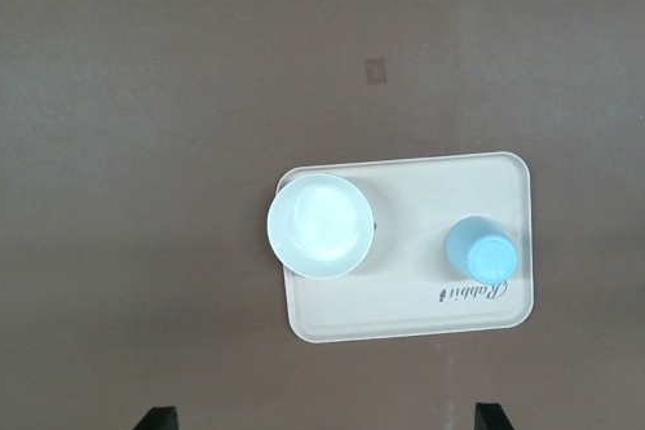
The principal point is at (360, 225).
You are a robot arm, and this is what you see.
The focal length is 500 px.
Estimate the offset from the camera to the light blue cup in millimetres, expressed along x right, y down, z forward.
128, 29, 530
